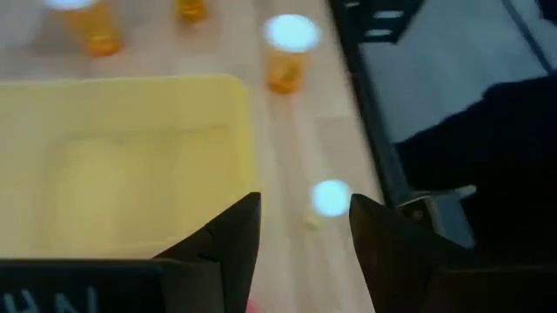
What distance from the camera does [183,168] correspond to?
0.853 ft

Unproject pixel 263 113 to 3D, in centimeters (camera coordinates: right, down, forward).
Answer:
(-1.9, -4.9, 29.6)

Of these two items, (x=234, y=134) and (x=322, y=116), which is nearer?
(x=234, y=134)

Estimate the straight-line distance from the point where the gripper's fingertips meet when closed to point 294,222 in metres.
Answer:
0.150

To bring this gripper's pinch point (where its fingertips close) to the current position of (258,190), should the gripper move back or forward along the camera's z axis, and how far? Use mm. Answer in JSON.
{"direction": "forward", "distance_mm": 152}

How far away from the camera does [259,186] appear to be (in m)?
0.263

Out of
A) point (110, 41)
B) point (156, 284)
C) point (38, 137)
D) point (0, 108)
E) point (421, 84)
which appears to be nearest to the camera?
point (156, 284)

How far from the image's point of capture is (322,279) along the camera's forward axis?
0.238 metres

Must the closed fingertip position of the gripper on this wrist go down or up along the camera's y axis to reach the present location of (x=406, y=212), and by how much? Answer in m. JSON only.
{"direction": "down", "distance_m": 0.027}

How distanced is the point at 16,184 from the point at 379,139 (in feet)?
1.111

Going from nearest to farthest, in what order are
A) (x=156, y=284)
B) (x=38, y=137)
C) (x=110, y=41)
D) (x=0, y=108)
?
(x=156, y=284), (x=0, y=108), (x=38, y=137), (x=110, y=41)

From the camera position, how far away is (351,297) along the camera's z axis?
0.235 m

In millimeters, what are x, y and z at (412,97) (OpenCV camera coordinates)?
(160, -75, 340)

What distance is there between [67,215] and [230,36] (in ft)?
0.813

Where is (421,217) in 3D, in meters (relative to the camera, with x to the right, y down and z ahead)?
(0.115, 0.047, 0.228)

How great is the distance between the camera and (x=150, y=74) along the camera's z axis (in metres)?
0.298

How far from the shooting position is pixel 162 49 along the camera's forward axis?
1.027ft

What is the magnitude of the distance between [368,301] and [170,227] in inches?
7.04

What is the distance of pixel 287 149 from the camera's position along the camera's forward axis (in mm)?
283

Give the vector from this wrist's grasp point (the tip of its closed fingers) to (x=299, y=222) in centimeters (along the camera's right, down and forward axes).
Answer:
(0.7, 3.7, 14.6)

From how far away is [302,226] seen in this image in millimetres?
254

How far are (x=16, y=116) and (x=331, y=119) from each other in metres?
0.270

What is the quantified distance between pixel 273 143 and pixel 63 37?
258 mm

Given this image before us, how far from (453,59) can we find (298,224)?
1.066 feet

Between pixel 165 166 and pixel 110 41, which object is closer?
pixel 165 166

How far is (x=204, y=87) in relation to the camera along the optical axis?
0.232 m
